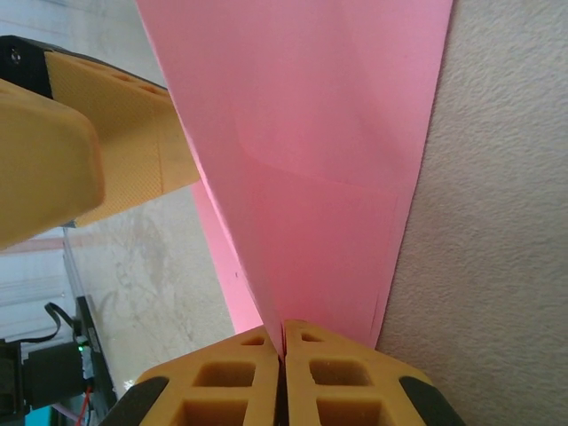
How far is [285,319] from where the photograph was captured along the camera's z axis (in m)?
0.10

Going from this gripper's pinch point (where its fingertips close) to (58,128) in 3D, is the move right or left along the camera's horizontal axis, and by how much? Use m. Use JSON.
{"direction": "left", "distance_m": 0.034}

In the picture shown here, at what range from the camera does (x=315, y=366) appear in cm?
7.1

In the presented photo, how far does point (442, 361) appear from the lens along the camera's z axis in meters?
0.08

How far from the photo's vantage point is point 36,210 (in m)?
0.05

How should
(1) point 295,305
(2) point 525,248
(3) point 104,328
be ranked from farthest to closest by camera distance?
(3) point 104,328, (1) point 295,305, (2) point 525,248

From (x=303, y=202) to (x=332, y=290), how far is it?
2.5cm

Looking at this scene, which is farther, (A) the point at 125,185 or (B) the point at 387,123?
(A) the point at 125,185

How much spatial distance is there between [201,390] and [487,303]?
5.7cm

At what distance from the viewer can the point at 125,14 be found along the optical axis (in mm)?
255

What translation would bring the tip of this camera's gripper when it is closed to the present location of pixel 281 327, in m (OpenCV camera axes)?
(-0.001, -0.006, -0.009)

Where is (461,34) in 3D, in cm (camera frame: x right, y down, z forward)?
(3.6, -3.6, 7.0)

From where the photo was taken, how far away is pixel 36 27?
1.630ft

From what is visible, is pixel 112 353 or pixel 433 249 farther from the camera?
pixel 112 353

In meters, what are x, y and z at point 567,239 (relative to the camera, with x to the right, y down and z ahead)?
(0.048, 0.005, 0.058)

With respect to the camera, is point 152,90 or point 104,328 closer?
point 152,90

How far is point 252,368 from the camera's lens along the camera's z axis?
7.1 cm

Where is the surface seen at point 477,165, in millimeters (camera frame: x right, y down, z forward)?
(39, -9, 69)

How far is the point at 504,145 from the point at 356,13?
49 mm

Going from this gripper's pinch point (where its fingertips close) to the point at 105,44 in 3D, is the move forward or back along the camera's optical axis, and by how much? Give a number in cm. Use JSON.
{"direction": "forward", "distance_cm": 21.8}

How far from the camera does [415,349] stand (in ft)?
0.27

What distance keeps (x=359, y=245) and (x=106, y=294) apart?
35.3 cm

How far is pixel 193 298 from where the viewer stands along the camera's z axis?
0.18 m

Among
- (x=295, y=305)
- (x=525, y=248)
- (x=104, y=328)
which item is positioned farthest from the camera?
(x=104, y=328)

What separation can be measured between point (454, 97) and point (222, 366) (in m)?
0.07

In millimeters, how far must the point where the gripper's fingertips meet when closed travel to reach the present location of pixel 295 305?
9

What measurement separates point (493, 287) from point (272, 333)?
4.6 cm
